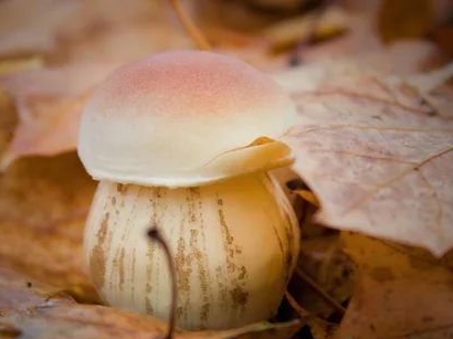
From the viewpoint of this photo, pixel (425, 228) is 0.164 meters away.
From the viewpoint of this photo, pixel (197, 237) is 0.199 meters away.
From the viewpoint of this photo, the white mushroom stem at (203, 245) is 0.199 meters away.
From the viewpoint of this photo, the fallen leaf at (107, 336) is 0.170 meters away.
